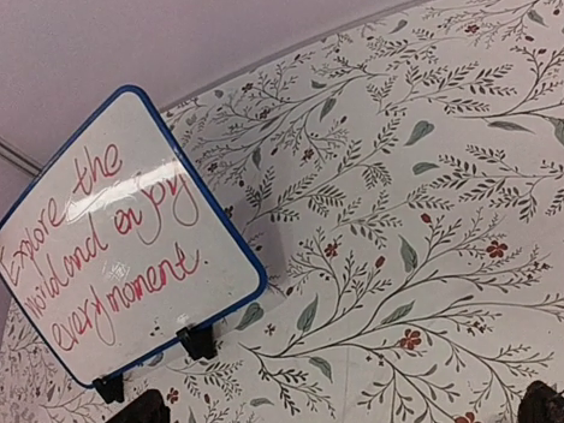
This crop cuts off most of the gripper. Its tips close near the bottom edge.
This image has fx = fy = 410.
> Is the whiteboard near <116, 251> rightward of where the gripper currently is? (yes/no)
no
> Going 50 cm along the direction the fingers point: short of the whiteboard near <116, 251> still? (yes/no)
no
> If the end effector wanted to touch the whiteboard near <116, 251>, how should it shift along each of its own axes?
20.2 cm left / 9.3 cm down / 22.2 cm forward
